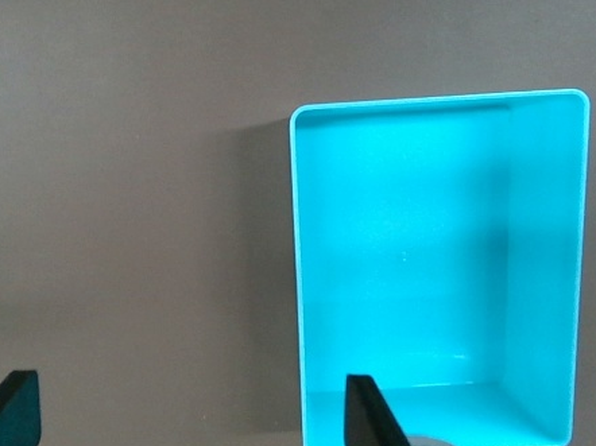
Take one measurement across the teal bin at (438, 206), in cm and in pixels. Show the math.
Real size ≈ 25.0 cm
Edge pixels: (299, 282), (579, 270)
Apparent size = √((579 − 299)² + (282 − 270)²) = 280 px
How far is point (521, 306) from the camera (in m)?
0.52
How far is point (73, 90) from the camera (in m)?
0.52
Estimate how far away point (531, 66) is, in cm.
50.6
